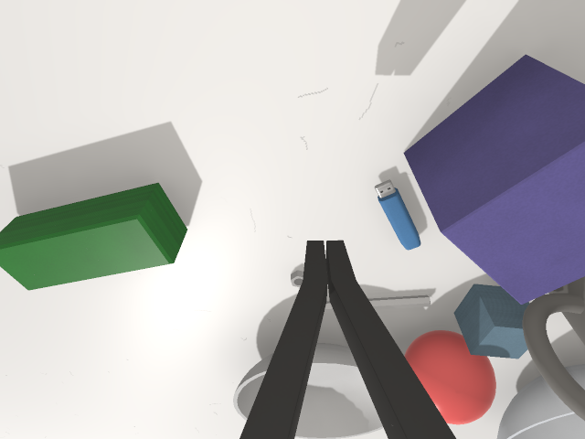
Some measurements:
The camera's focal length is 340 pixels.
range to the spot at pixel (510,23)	5 inches
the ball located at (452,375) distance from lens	8 inches
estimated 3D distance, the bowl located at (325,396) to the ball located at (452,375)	5 inches
